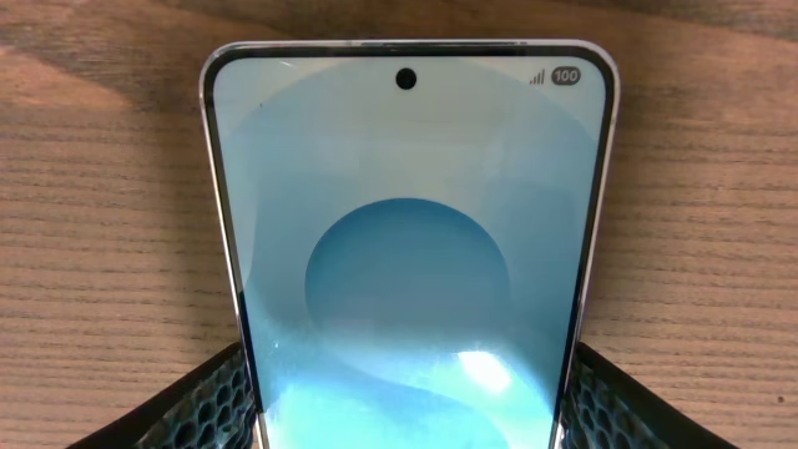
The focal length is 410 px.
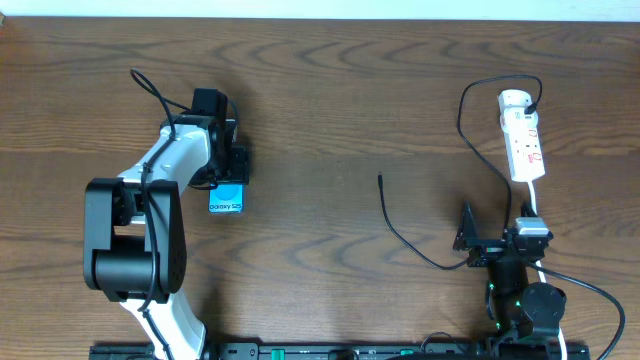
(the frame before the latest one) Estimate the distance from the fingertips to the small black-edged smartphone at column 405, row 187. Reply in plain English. The distance from the fingertips to the small black-edged smartphone at column 405, row 187 is 4.6 centimetres.
